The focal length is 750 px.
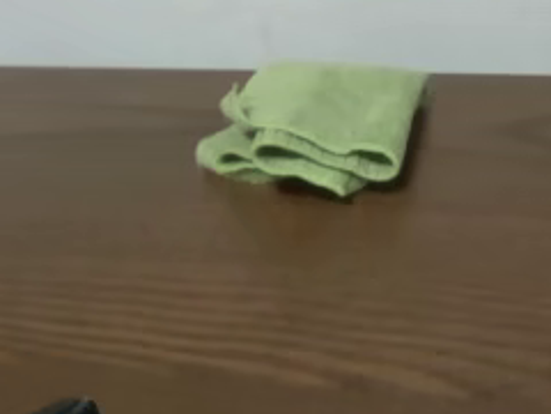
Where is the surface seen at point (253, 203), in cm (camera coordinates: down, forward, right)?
(-0.2, 48.5, -1.1)

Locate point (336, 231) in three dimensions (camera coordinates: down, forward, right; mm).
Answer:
(14, 444, 37)

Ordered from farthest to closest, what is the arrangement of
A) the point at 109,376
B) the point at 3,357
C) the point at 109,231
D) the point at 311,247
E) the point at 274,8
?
the point at 274,8
the point at 109,231
the point at 311,247
the point at 3,357
the point at 109,376

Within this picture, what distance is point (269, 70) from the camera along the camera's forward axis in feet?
1.813

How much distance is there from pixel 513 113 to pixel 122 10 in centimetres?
38.4

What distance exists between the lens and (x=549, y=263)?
1.254 feet

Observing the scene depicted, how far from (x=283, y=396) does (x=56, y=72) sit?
49.4 centimetres

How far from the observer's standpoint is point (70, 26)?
2.488 ft

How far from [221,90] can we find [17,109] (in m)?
0.168

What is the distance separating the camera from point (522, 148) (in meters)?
0.490

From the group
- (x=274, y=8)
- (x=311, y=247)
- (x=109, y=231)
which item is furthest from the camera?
(x=274, y=8)

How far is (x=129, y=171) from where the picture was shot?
54.7 cm

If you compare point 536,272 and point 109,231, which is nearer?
point 536,272

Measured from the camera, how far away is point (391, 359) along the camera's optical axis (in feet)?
1.137

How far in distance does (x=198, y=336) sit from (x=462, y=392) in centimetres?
13.5

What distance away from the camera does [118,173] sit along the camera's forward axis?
21.64 inches

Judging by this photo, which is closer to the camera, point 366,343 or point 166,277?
point 366,343

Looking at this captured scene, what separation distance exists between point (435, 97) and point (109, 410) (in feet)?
1.135

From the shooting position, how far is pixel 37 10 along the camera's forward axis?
0.761 meters

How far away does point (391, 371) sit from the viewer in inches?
13.37

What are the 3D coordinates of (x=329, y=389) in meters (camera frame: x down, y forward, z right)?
(0.081, 0.338, 0.025)

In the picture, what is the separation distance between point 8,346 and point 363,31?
39.0 cm
